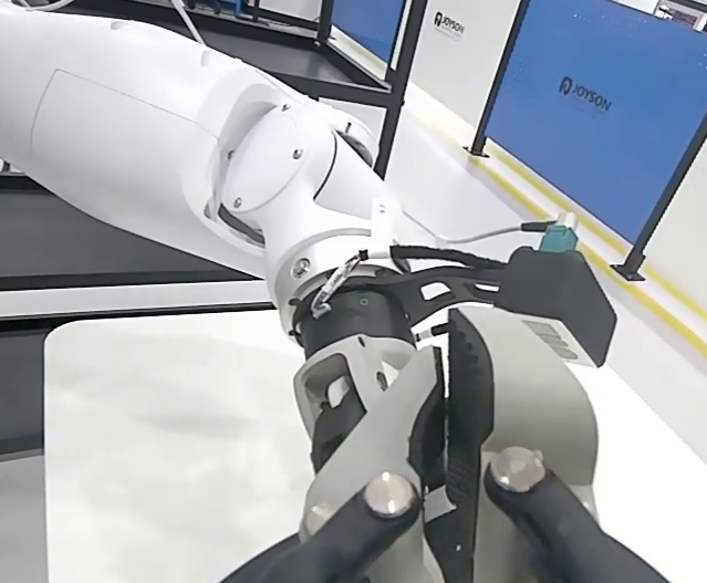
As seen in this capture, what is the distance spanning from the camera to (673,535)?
429 millimetres

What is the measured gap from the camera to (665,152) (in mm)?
1562

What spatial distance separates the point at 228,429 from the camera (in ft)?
1.47

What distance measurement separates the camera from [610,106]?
1666mm

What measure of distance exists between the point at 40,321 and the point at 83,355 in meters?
0.86

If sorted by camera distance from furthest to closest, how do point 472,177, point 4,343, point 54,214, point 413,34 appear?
point 472,177, point 4,343, point 54,214, point 413,34

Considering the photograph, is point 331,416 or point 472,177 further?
point 472,177

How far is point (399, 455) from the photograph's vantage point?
0.10 meters

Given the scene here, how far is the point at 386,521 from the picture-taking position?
0.262 feet

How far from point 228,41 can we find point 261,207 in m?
0.69

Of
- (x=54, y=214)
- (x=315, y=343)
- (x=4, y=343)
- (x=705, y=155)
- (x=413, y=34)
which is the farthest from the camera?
(x=705, y=155)

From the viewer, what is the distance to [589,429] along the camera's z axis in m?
0.09

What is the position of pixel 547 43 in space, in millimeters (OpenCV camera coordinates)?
(661, -873, 1784)

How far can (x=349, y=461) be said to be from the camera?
9.6 centimetres

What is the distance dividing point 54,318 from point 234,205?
1.08 meters

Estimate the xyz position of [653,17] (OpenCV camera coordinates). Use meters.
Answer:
(0.925, -0.874, 1.528)

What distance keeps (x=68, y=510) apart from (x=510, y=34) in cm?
198.2

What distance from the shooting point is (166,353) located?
50.1 cm

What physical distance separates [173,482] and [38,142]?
0.23m

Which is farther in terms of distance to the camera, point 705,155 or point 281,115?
point 705,155

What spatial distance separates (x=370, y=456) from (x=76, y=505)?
1.143 ft

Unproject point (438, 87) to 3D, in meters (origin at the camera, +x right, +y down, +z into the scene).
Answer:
(0.342, -0.843, 2.201)

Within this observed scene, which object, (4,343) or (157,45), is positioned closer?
(157,45)
